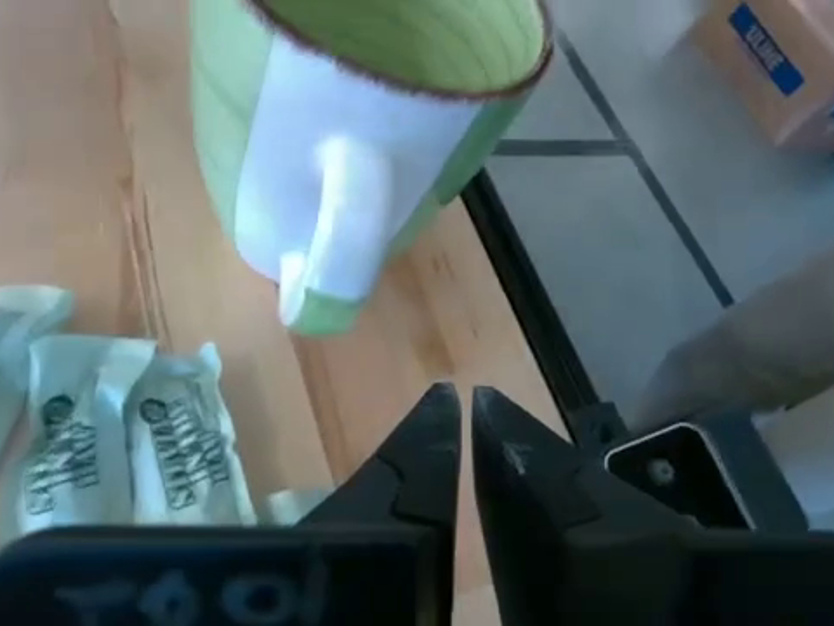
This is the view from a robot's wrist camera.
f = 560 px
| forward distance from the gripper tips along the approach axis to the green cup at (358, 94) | 0.02 m |
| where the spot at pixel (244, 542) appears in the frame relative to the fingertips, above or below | Below |
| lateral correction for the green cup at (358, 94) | Left |
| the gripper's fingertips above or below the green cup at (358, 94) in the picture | Below |
